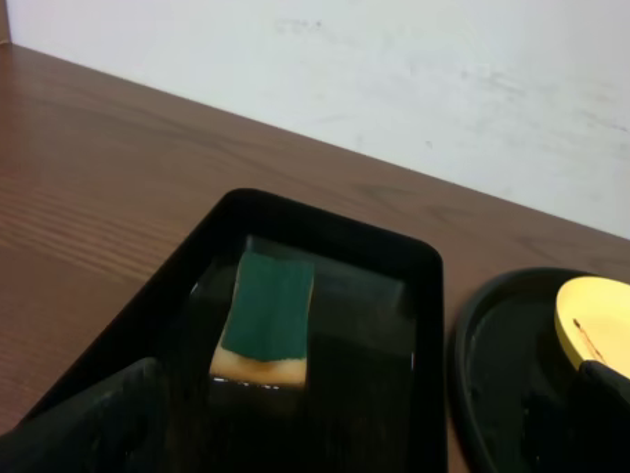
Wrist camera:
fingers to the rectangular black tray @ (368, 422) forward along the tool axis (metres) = 0.12
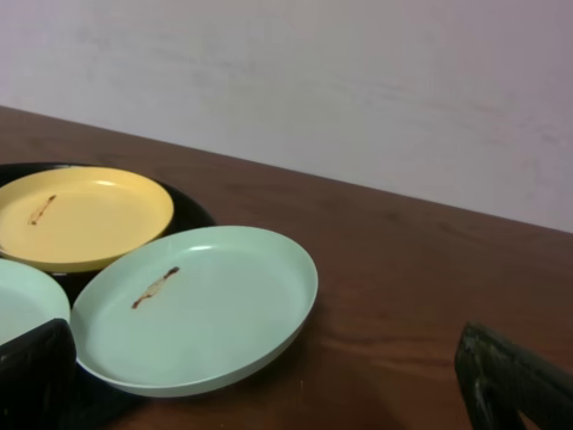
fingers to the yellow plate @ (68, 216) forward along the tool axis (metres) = 0.30
